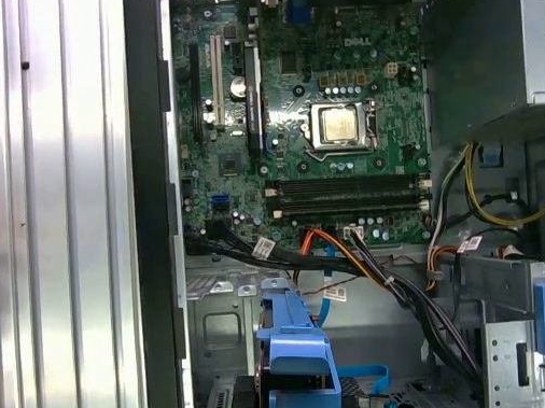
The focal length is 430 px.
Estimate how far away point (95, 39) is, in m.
0.44
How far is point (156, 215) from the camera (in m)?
0.26
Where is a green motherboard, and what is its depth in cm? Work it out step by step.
Location: (336, 157)
Edge pixels: (299, 17), (304, 230)
Span in pixels = √((304 - 299)² + (230 - 17)²) = 213 px
True span ≈ 21.3 cm
Depth = focal length × true span / span in pixels = 430 × 21.3 / 213 = 43.0 cm
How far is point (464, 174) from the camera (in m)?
0.41
